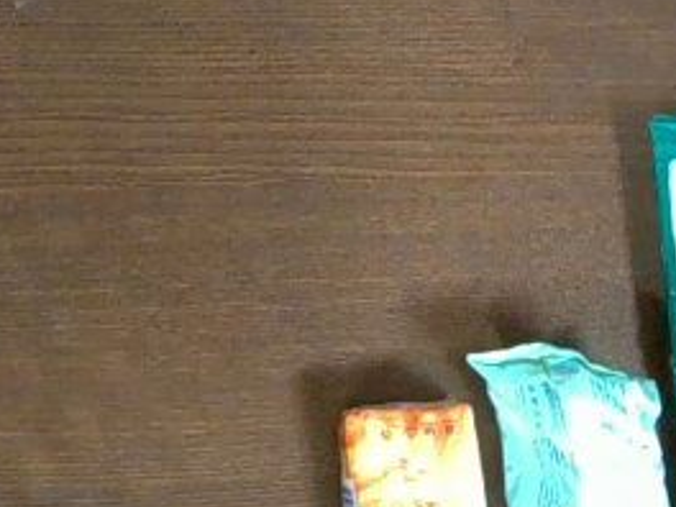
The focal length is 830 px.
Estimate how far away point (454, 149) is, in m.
0.37
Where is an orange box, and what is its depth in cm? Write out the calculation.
Position in the image: (413, 485)
Edge pixels: (343, 505), (481, 494)
Span in the image = √((481 - 343)² + (505 - 494)²) = 138 px
True span ≈ 5.6 cm
Depth = focal length × true span / span in the image = 830 × 5.6 / 138 = 33.7 cm
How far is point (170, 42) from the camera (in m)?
0.37
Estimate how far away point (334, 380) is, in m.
0.36
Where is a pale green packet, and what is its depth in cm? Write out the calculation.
Position in the image: (579, 410)
Edge pixels: (507, 495), (661, 473)
Span in the image = √((661 - 507)² + (495 - 473)²) = 156 px
True span ≈ 6.0 cm
Depth = focal length × true span / span in the image = 830 × 6.0 / 156 = 31.9 cm
